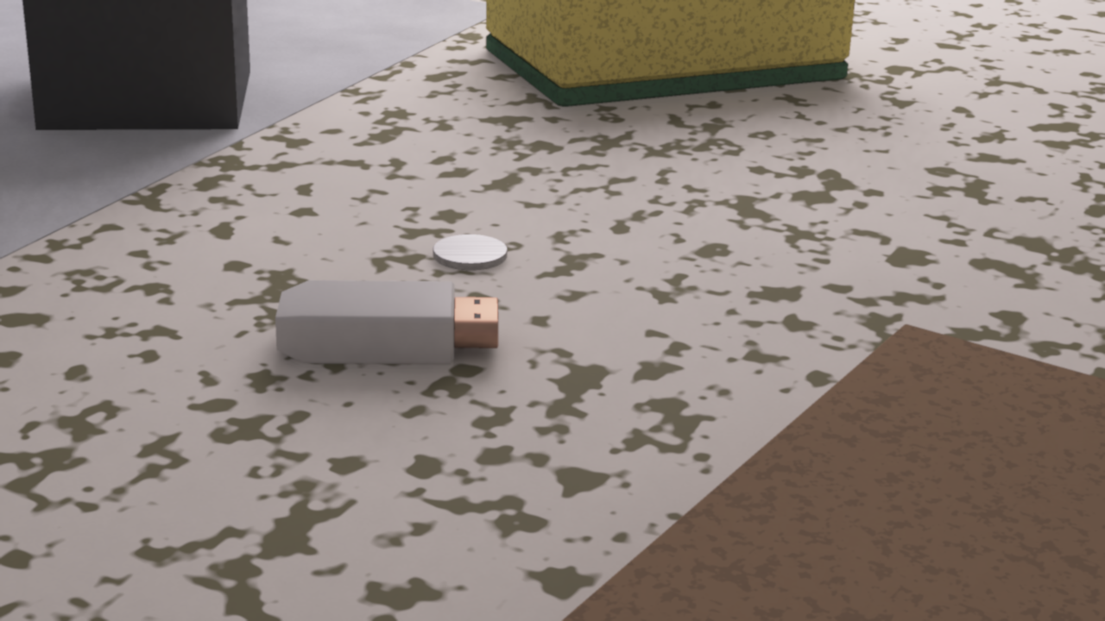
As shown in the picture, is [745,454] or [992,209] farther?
[992,209]

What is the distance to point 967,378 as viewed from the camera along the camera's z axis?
1.066ft

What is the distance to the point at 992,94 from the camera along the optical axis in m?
0.56

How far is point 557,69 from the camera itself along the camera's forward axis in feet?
1.75

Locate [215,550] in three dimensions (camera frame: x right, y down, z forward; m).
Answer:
(-0.060, 0.043, 0.302)

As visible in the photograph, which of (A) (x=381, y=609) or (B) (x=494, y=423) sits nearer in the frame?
(A) (x=381, y=609)

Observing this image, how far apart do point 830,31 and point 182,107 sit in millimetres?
213

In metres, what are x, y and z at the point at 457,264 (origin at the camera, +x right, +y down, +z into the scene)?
(-0.024, -0.011, 0.418)

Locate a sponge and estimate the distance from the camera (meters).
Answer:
[667, 46], 0.542 meters

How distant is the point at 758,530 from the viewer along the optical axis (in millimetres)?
273

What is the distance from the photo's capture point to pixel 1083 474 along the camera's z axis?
0.960ft

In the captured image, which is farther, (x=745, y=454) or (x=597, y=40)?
(x=597, y=40)

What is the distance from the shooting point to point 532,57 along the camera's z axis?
0.55 metres

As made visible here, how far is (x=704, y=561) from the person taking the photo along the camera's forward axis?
265 mm

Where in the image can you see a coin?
(470, 252)

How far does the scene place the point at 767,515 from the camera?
27.8cm

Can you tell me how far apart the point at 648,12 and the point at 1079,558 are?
0.30 metres

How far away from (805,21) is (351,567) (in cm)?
31.8

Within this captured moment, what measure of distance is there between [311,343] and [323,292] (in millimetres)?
15
